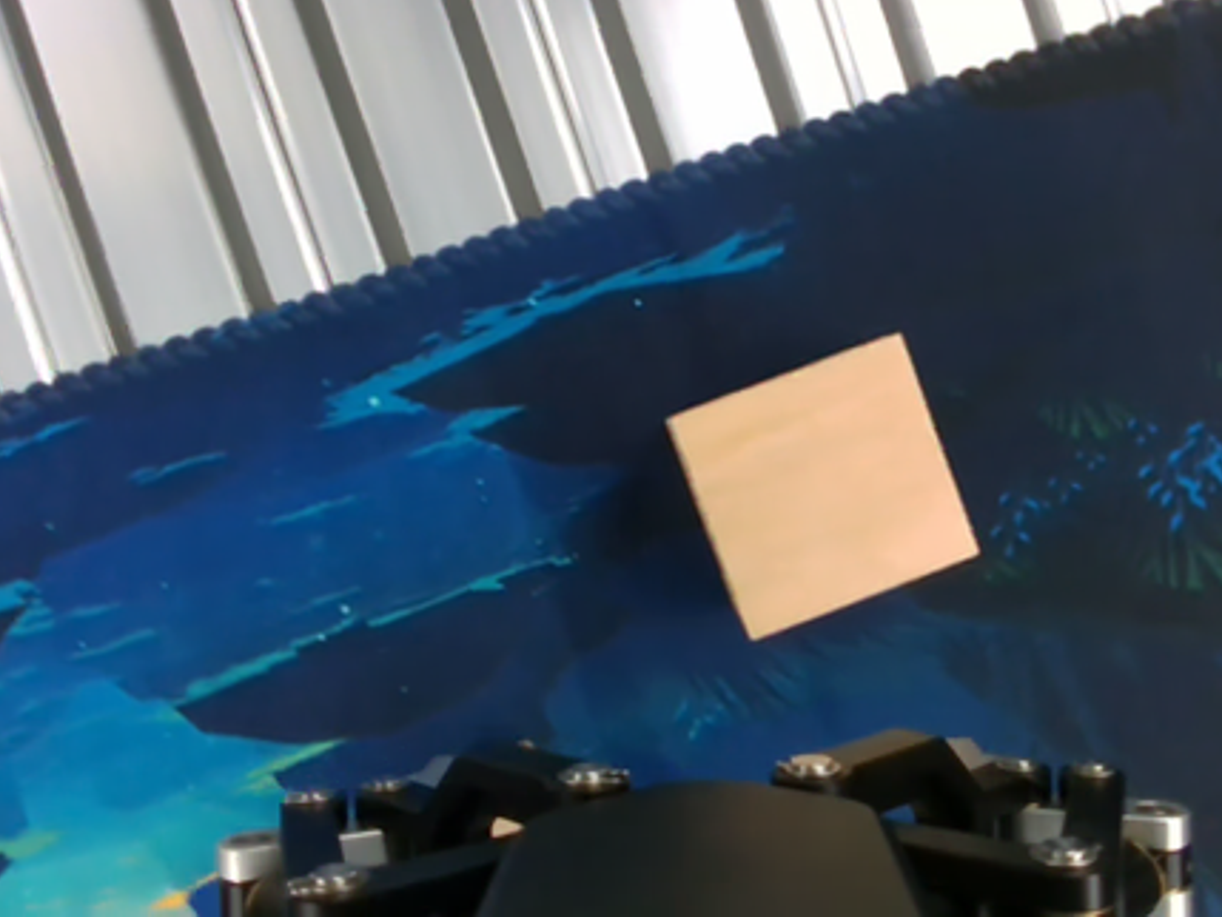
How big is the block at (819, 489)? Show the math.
Physical span ≈ 6.1 cm
Edges: (709, 530), (938, 445)
Span in pixels = sqrt((938 - 709)^2 + (530 - 445)^2) = 244 px
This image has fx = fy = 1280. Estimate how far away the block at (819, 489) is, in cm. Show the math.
Depth = focal length * physical span / span in pixels = 1280 * 6.1 / 244 = 32.0 cm
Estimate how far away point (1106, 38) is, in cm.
38.1
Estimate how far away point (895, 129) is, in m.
0.38
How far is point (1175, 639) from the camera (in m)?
0.38
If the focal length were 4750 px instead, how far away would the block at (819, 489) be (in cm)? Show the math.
Depth = focal length * physical span / span in pixels = 4750 * 6.1 / 244 = 118.8 cm
